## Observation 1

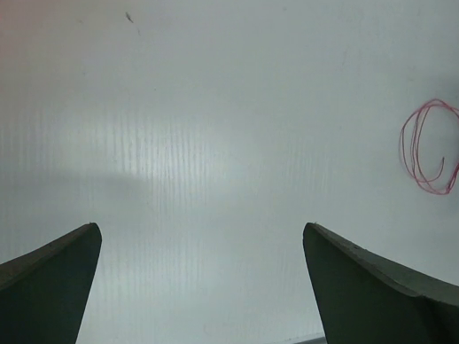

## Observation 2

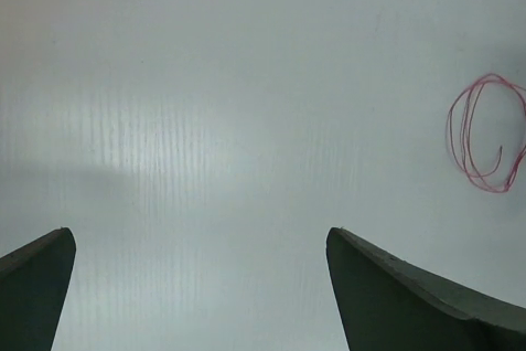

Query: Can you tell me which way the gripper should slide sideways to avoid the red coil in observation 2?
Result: left
